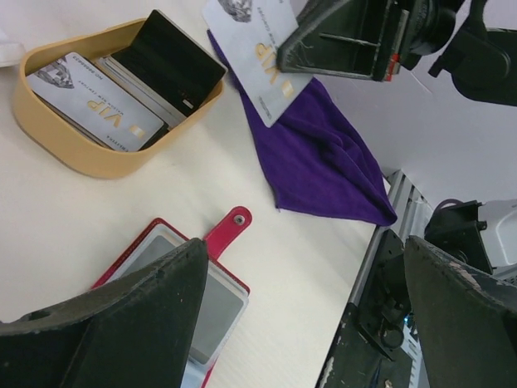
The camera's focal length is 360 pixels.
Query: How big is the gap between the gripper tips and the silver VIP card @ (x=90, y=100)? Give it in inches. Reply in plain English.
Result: The straight-line distance between the gripper tips and the silver VIP card @ (x=90, y=100) is 9 inches.
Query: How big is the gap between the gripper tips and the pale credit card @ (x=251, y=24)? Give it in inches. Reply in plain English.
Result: The straight-line distance between the gripper tips and the pale credit card @ (x=251, y=24) is 5 inches.
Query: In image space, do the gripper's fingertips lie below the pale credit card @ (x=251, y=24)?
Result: Yes.
